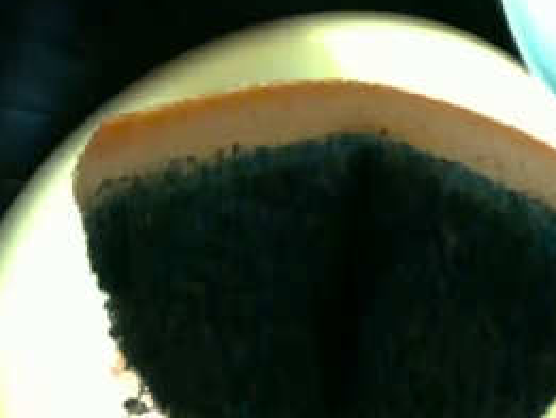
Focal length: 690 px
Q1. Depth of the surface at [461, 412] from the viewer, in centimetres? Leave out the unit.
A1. 6.3

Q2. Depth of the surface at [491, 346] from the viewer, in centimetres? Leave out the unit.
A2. 6.2

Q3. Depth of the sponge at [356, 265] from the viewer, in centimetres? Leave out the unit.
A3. 6.4

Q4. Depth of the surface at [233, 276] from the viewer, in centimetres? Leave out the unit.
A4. 6.4

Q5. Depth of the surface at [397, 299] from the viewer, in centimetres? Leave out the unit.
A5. 6.3

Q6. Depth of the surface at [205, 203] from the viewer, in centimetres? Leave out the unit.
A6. 6.3

